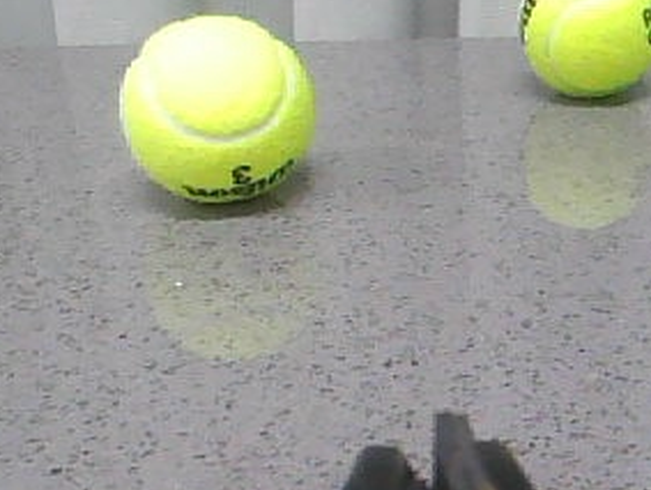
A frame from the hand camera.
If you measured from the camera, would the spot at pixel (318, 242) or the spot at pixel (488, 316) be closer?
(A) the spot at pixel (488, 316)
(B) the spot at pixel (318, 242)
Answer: A
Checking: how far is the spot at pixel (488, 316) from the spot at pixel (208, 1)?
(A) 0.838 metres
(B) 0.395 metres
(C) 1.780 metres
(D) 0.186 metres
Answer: B
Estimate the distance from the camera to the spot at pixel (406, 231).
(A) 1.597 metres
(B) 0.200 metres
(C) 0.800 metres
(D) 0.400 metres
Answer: D
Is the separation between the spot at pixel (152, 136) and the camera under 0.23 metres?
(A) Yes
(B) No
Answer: B
